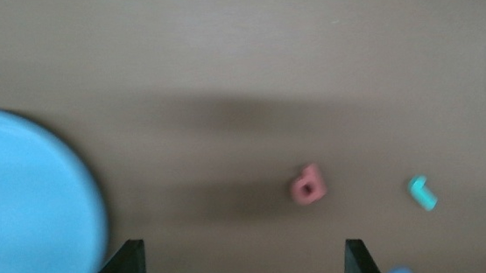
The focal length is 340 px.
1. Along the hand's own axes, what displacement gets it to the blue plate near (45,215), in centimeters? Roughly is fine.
left 18 cm, down 3 cm, forward 12 cm
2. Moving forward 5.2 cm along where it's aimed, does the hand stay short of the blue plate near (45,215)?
yes
